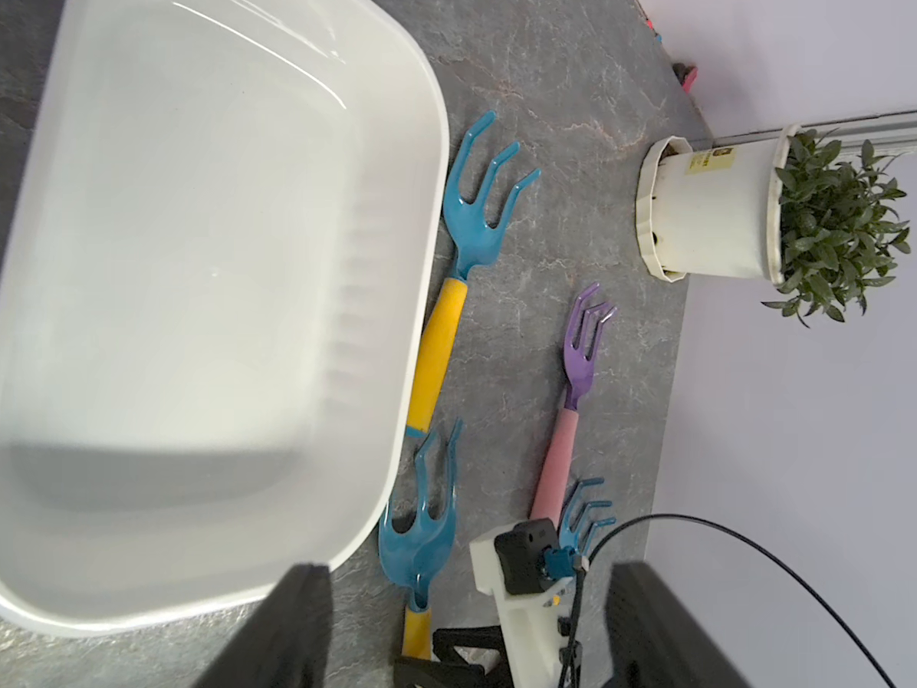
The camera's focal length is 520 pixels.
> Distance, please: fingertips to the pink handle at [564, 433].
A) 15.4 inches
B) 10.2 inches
A) 15.4 inches
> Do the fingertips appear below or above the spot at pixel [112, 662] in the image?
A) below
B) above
B) above
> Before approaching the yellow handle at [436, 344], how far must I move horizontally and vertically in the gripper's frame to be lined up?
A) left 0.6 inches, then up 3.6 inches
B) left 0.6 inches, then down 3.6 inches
B) left 0.6 inches, then down 3.6 inches
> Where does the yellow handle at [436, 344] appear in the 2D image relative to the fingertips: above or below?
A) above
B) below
A) above
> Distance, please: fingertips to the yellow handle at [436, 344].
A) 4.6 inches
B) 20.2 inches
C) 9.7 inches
C) 9.7 inches
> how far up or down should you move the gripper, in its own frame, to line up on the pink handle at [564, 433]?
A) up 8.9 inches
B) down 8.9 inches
B) down 8.9 inches
